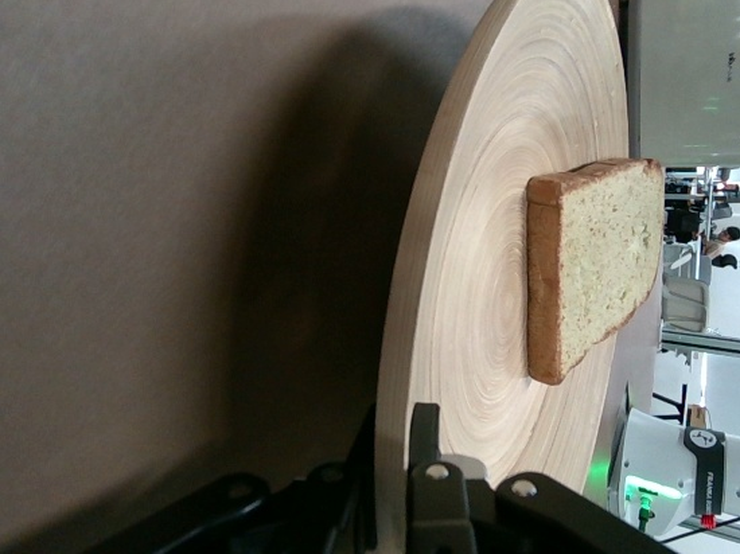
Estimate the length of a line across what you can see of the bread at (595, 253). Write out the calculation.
Actual size ≈ 10.6 cm
Endpoints: (595, 162), (595, 343)
Size in pixels = 343 − 162 = 181 px
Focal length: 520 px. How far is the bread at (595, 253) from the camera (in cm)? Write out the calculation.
Depth = focal length × actual size / size in pixels = 520 × 10.6 / 181 = 30.5 cm
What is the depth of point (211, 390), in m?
0.139
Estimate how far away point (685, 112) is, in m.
0.618
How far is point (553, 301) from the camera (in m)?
0.270
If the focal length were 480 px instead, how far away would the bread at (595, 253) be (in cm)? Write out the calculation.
Depth = focal length × actual size / size in pixels = 480 × 10.6 / 181 = 28.1 cm
